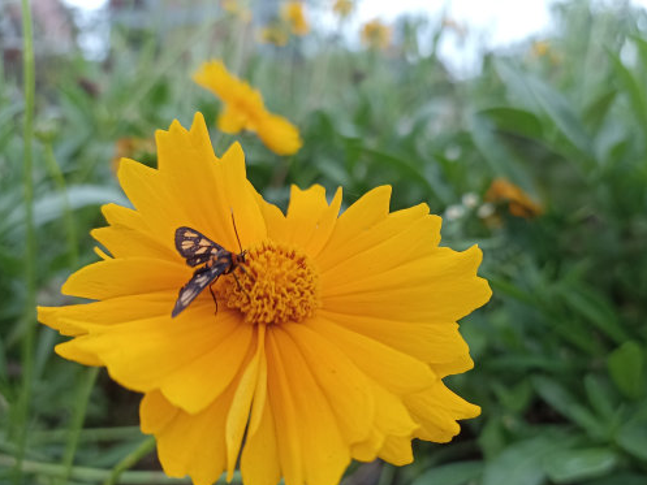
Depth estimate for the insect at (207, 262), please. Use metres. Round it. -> about 0.14 metres
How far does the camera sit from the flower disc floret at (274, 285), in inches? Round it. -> about 6 inches
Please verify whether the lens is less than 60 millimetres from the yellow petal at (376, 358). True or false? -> false
